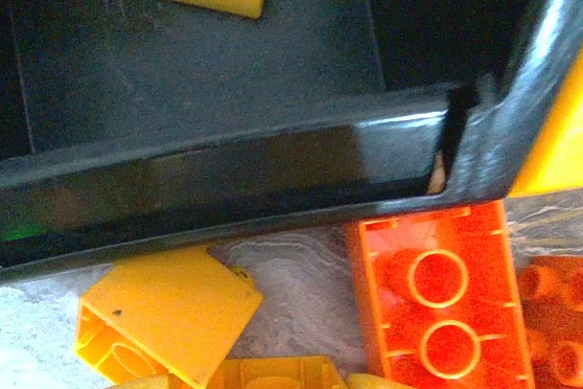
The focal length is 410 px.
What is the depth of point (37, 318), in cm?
11.5
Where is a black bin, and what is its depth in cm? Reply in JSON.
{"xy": [229, 191], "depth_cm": 7.4}
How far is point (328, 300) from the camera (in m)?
0.113
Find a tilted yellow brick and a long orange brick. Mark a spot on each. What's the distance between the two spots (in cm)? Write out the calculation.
Tilted yellow brick: at (177, 311), depth: about 9.2 cm
Long orange brick: at (442, 306), depth: about 9.0 cm
Offset in the image plane: about 5.9 cm
Depth offset = 9.2 - 9.0 = 0.2 cm
Distance = sqrt(offset in the image plane^2 + depth offset^2) = sqrt(5.9^2 + 0.2^2) = 5.9 cm
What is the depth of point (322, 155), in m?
0.069
